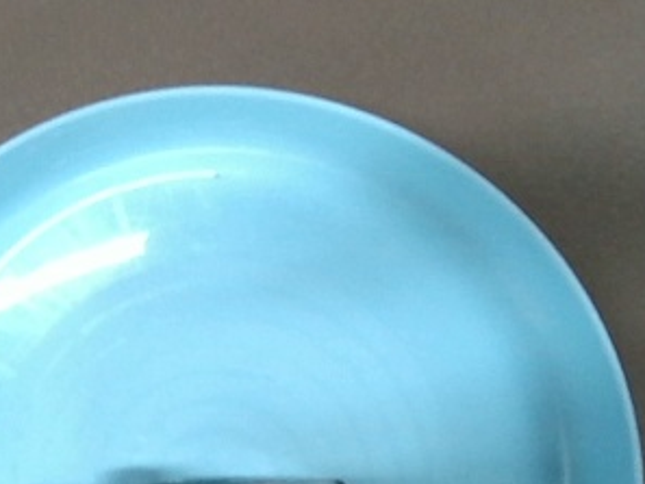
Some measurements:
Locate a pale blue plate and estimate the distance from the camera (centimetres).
176,215, 19.1 cm
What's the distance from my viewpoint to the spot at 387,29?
20.0 cm.
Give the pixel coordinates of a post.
This image doesn't seem to have a post in it.
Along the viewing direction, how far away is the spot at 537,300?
18.6 cm.
